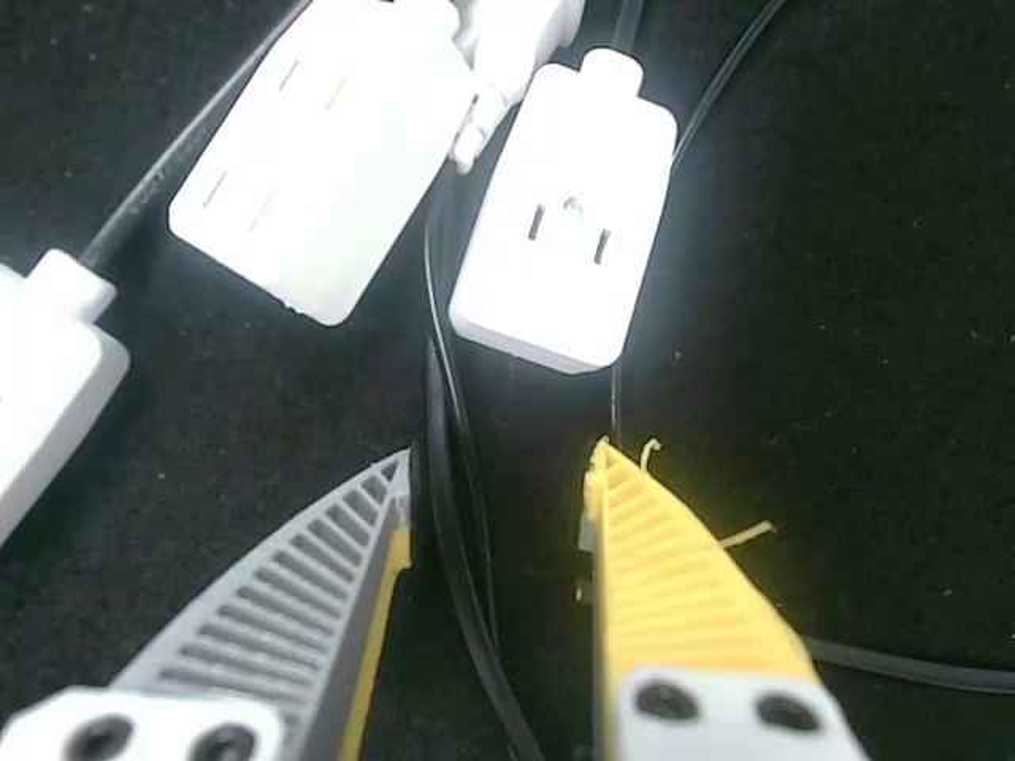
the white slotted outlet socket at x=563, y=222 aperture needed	1.2 inches.
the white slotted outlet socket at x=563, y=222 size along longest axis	2.3 inches.
